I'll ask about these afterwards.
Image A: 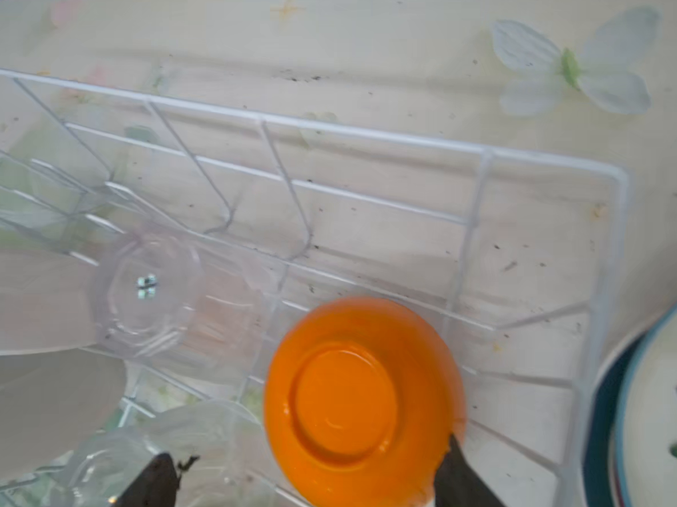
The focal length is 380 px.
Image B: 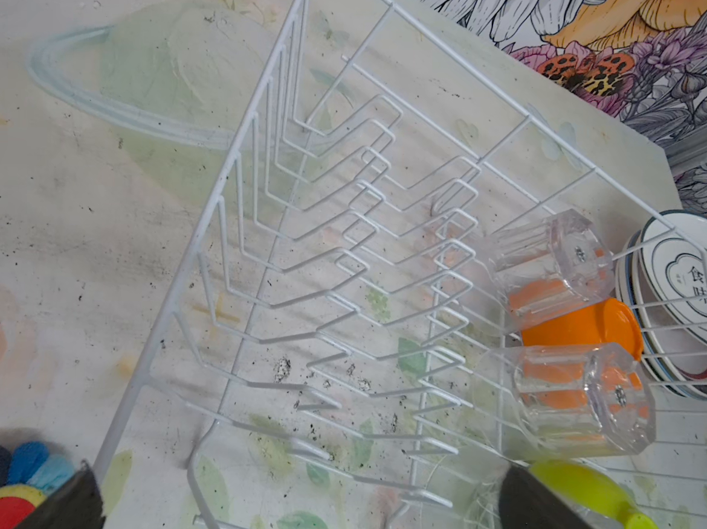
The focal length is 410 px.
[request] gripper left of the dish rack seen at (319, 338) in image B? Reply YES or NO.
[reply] YES.
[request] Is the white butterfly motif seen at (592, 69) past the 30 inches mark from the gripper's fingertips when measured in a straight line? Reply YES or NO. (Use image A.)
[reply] NO.
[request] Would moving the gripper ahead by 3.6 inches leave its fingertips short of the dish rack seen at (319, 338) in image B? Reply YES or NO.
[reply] YES.
